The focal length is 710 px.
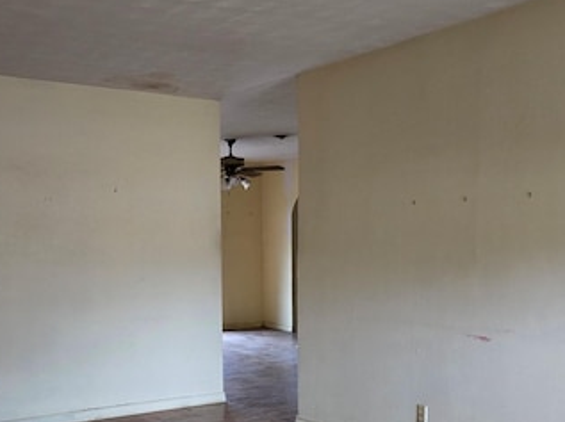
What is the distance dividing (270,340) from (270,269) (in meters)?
1.72

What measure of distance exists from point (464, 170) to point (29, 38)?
2409 mm

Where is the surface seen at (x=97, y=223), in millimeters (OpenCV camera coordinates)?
(-1341, 92, 5038)

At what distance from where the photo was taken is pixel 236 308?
33.9 feet

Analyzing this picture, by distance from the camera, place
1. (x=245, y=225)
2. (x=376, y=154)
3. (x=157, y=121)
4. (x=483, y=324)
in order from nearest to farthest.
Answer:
(x=483, y=324) < (x=376, y=154) < (x=157, y=121) < (x=245, y=225)

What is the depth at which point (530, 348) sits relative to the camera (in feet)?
11.3

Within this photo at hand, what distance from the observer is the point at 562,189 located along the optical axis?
11.1 feet

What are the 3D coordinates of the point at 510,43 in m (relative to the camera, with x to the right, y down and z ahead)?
(1.09, -0.79, 3.62)

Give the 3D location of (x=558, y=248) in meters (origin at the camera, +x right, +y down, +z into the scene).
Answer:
(1.27, 0.18, 3.37)

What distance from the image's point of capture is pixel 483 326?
12.0ft

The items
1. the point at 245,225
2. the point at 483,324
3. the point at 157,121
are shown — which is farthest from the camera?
the point at 245,225

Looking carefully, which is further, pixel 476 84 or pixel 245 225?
pixel 245 225

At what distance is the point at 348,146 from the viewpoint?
4.54m

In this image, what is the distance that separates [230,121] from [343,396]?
3.07 meters

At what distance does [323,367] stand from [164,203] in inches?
69.1

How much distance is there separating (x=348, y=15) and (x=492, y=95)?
825mm

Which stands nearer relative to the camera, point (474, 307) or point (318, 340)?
point (474, 307)

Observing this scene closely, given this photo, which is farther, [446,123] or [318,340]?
[318,340]

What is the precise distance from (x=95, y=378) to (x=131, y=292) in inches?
26.8

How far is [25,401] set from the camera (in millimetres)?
4680

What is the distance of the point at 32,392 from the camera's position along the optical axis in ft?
15.5

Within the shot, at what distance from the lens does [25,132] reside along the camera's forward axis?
4765 mm

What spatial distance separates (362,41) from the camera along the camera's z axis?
13.4ft
